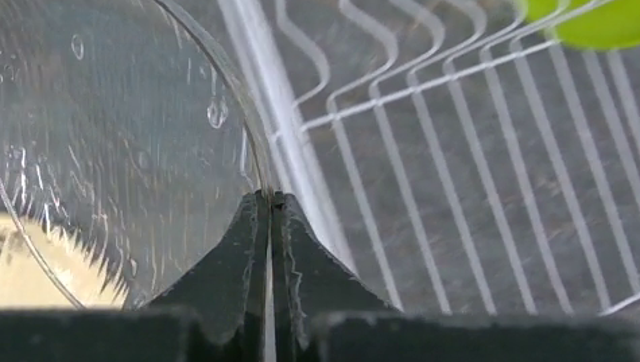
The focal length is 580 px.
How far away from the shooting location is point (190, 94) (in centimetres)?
20.7

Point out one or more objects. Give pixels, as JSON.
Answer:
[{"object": "white wire dish rack", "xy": [464, 125]}, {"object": "clear glass plate", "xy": [101, 104]}]

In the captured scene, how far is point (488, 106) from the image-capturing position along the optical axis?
42.6 cm

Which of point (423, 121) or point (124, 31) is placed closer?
point (124, 31)

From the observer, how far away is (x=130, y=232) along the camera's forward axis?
0.737 feet

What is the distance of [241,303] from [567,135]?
42.0 centimetres

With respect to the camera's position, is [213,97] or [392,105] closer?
[213,97]

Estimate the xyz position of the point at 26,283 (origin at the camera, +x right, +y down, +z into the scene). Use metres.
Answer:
(-0.165, 0.057, 0.319)

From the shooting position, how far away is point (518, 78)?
43.5 centimetres

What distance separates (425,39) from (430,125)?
0.061 meters

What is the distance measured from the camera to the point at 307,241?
10.8 centimetres

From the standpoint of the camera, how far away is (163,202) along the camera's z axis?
22.0cm

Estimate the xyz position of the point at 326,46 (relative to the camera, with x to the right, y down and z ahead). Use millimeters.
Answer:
(4, -90, 386)

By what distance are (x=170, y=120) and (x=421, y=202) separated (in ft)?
0.768

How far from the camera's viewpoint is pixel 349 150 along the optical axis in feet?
1.280

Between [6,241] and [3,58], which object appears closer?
[3,58]

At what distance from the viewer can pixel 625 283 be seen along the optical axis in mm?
462

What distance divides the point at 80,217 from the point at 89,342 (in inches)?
8.17
